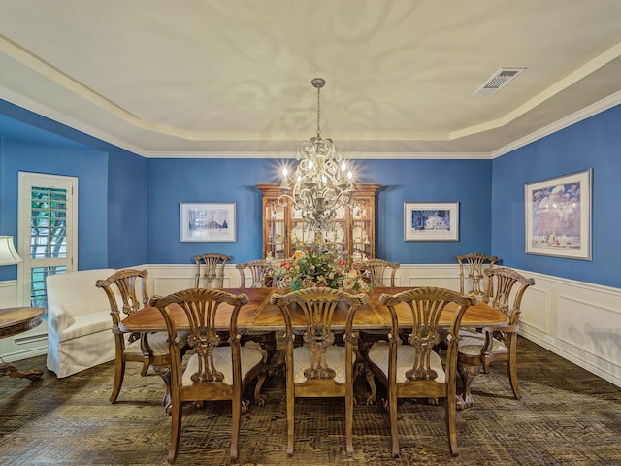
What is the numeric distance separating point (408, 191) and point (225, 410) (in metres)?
3.75

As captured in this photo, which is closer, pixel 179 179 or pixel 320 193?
pixel 320 193

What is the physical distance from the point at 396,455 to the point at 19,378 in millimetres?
3429

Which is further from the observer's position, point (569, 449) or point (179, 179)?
point (179, 179)

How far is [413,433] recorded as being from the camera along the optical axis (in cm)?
203

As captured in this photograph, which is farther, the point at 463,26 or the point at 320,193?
the point at 320,193

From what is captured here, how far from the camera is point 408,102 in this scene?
295 centimetres

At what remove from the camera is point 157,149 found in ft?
13.9

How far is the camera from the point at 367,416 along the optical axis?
86.8 inches

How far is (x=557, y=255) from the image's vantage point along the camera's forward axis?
3277 millimetres

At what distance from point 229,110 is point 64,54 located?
4.54ft

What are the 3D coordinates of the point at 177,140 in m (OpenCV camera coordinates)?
(-1.81, -1.26, 3.86)

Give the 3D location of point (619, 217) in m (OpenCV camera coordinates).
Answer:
(2.89, -0.14, 2.66)

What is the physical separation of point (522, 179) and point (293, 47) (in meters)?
3.55

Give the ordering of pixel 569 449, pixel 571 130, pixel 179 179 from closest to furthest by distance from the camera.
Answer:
pixel 569 449 < pixel 571 130 < pixel 179 179

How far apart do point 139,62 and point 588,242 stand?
14.8 ft

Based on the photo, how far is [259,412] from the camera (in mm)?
2264

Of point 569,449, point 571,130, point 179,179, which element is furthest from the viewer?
point 179,179

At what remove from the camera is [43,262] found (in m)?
3.38

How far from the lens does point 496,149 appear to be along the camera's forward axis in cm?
426

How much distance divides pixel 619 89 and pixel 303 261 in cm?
322

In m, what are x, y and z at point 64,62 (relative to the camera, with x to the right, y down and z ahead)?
(-1.95, -1.35, 2.25)

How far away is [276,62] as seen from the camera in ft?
7.41
